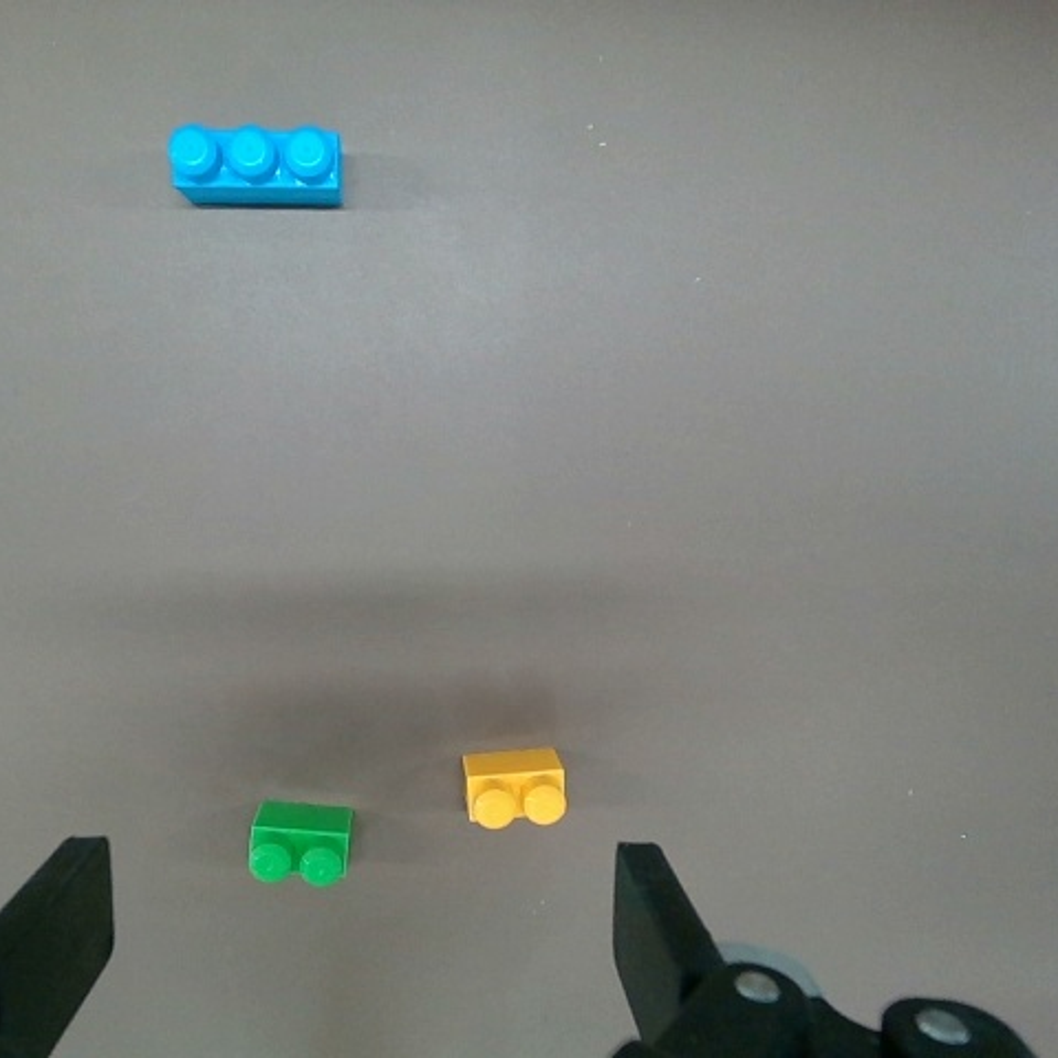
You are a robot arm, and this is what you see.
As the crow flies, the yellow block at (514, 785) to the green two-stud brick at (300, 838) is 140 millimetres.
Width-wise, the green two-stud brick at (300, 838) comes in at 64 millimetres.
The blue three-stud brick at (256, 166) has a depth from the camera of 473 millimetres.
Measured along its longest side, the yellow block at (514, 785) is about 64 millimetres.
Width-wise, the yellow block at (514, 785) comes in at 46 millimetres.
